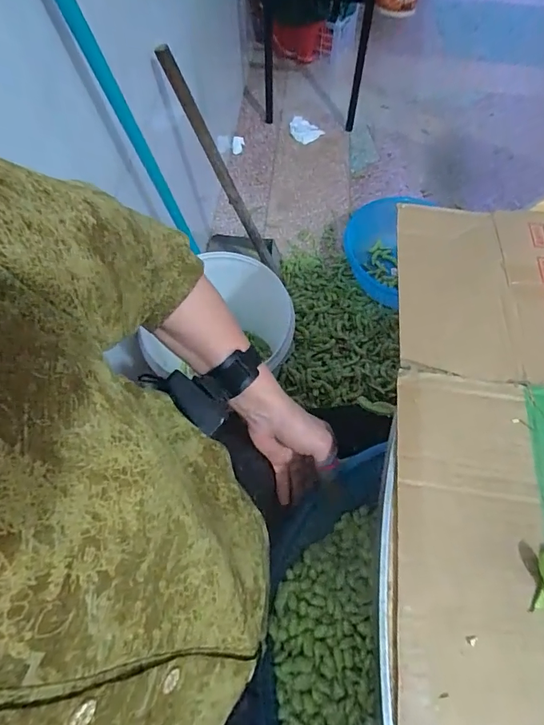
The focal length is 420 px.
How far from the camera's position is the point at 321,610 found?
486 millimetres

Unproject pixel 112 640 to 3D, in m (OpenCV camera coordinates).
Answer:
(-0.072, 0.125, 0.219)

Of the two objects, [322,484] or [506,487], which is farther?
[322,484]

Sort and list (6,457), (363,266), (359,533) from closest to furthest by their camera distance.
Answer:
(6,457), (359,533), (363,266)

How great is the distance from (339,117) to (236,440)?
1.801 metres

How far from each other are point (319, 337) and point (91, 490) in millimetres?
977

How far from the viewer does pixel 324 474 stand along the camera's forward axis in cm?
53.3

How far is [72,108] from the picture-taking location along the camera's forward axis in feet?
2.036

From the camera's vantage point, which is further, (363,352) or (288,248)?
(288,248)

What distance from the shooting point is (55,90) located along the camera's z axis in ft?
1.943

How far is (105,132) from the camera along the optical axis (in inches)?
25.92

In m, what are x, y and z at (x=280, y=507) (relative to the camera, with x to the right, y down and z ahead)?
(0.013, 0.162, 0.509)

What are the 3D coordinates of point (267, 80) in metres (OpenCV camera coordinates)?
(-0.022, -1.396, 1.906)

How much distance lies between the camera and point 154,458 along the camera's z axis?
0.813 ft

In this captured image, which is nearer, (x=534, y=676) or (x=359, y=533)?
(x=534, y=676)

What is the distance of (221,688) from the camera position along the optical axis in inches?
11.62

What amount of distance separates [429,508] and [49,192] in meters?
0.344

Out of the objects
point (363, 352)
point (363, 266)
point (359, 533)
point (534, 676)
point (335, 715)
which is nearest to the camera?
point (534, 676)

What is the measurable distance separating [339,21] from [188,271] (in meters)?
1.956

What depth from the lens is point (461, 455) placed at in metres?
0.348

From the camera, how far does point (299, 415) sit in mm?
432

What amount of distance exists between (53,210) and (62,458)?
0.143 meters

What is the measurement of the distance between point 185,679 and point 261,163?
169.4cm
